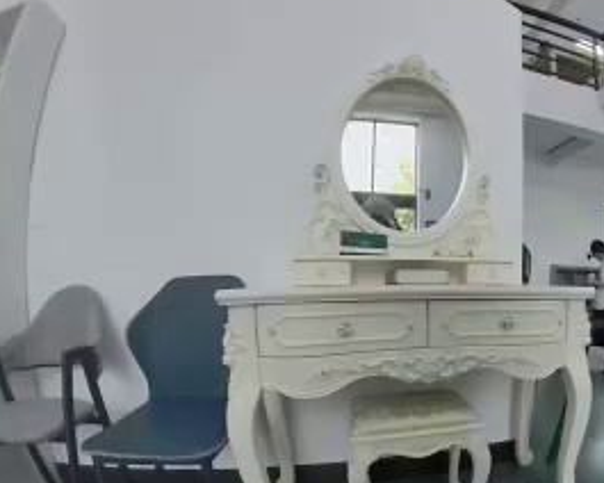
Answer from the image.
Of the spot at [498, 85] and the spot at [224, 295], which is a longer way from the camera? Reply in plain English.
Probably the spot at [498, 85].
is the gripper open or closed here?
can't tell, since no gripper is visible in the photo.
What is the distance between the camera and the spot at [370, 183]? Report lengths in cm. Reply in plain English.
Roughly 111.1 centimetres from the viewpoint.
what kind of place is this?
indoors, by a plain white wall
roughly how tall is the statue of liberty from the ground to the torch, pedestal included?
it's about 93 metres tall, or around 305 feet.
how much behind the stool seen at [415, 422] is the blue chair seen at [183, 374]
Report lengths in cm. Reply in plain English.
Close to 33.7 centimetres.
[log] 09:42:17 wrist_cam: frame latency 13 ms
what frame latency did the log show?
13 ms
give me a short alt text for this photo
an ornate cream dressing table with an oval mirror and a matching stool, next to a blue chair and a grey chair.
